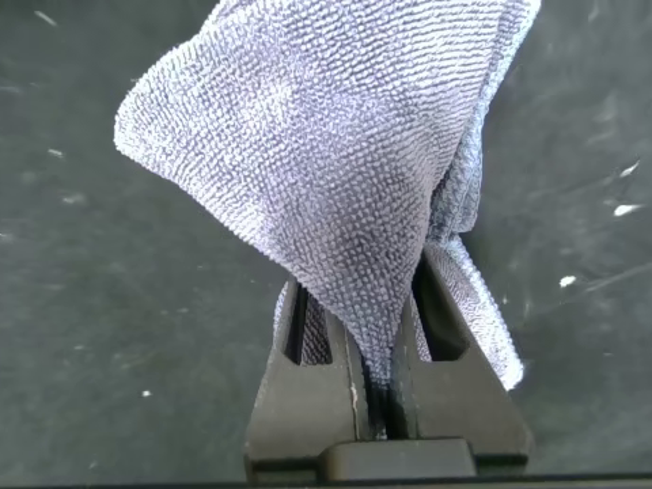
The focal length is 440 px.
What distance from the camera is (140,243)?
0.192 metres

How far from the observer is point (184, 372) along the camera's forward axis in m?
0.207

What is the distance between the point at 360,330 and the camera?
8.2cm

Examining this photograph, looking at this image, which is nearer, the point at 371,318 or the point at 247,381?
the point at 371,318

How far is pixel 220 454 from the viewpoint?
8.57 inches

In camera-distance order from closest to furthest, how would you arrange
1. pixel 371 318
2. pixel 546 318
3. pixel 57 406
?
pixel 371 318, pixel 57 406, pixel 546 318

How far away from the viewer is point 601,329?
0.788 ft

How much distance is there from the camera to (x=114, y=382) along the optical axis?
0.203 metres

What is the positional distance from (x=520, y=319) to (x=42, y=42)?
0.253 meters

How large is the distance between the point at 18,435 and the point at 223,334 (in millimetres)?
106

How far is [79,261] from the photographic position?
0.190 m

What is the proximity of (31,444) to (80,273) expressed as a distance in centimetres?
8.8

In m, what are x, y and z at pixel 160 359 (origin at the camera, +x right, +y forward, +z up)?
(-0.077, 0.204, -0.054)

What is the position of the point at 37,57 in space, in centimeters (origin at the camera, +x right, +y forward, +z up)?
(-11.5, 17.1, 7.4)

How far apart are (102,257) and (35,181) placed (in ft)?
0.135

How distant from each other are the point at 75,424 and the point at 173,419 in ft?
0.147

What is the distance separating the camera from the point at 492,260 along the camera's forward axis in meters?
0.221

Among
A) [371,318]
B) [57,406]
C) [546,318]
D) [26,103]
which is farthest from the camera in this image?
[546,318]

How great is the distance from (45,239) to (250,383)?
113mm

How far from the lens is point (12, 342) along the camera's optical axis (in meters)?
0.193

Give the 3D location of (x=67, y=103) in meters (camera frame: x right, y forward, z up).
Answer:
(-0.106, 0.176, 0.058)

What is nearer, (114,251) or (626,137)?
(114,251)
